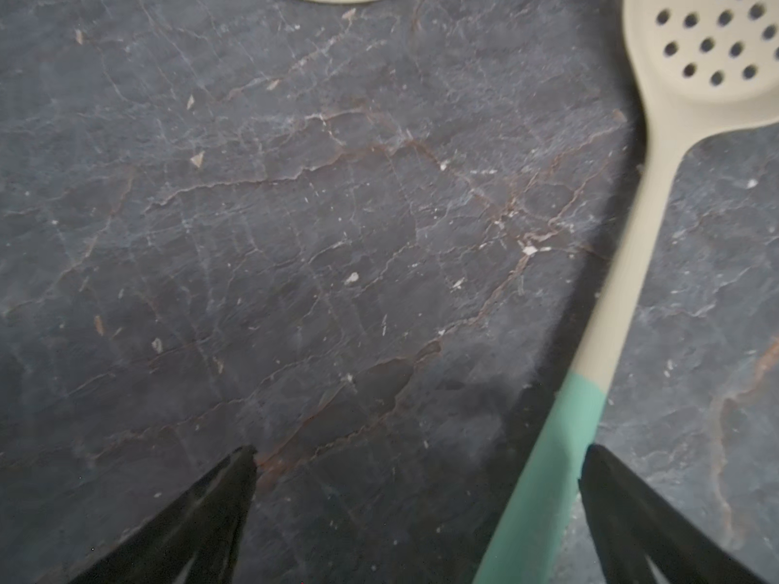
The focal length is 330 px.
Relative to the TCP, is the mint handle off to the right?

yep

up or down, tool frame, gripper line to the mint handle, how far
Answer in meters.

0.004 metres down

